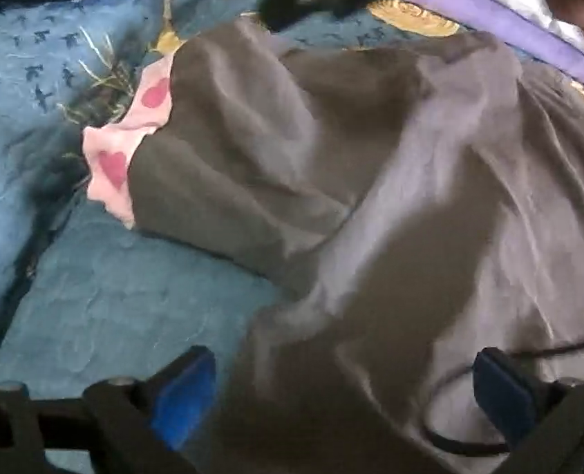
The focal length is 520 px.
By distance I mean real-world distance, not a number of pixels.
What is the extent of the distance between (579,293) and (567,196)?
0.241 feet

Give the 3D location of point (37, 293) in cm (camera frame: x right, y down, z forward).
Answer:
(-12.1, 2.7, 22.1)

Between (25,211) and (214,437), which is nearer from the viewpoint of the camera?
(214,437)

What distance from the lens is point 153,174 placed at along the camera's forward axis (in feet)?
0.738

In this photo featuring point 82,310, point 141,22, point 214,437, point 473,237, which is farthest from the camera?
point 141,22

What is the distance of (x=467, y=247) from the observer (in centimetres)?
24.7

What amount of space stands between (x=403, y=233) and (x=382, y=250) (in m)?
0.017

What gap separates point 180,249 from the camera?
227mm

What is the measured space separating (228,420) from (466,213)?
0.162 meters

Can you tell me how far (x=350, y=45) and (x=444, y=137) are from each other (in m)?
0.110

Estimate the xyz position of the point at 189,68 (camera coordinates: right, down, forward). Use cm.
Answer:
(-5.9, -9.4, 27.4)

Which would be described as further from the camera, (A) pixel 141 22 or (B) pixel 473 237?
(A) pixel 141 22

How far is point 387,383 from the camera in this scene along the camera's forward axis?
0.644ft

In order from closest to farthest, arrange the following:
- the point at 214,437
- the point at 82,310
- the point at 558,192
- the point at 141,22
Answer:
the point at 214,437
the point at 82,310
the point at 558,192
the point at 141,22

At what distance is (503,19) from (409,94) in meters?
0.190

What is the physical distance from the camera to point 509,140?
0.986 feet

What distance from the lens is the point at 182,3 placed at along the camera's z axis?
0.392m

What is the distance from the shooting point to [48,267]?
230 millimetres

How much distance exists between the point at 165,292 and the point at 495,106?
9.54 inches

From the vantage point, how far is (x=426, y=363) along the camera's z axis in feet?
0.667

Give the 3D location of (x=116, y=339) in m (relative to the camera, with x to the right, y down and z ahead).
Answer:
(-0.073, 0.042, 0.200)

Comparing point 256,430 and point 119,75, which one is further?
point 119,75

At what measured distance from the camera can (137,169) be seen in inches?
8.79
